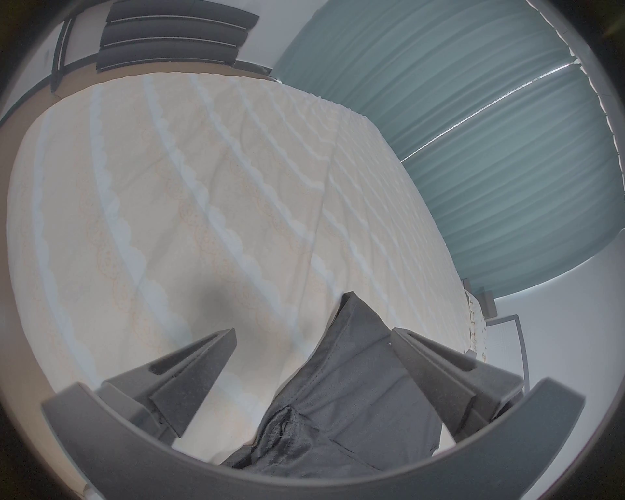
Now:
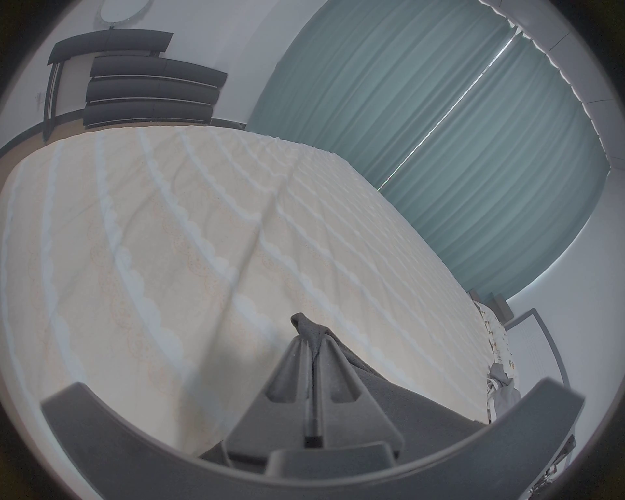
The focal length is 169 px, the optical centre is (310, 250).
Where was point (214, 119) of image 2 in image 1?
[238, 61]
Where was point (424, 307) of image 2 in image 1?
[426, 283]
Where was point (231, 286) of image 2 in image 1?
[308, 246]
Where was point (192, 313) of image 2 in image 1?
[283, 267]
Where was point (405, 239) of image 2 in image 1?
[420, 218]
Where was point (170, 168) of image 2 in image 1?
[234, 124]
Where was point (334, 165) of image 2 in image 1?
[366, 131]
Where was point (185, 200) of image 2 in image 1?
[257, 161]
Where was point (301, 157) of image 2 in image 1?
[340, 121]
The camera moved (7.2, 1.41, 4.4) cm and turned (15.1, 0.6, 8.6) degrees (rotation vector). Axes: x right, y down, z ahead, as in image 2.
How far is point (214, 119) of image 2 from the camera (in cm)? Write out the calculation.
In image 1: (238, 61)
Lens distortion: too large to triangulate
Depth: about 136.9 cm
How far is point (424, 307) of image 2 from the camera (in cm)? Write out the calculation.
In image 1: (426, 283)
Lens distortion: too large to triangulate
Depth: about 36.6 cm
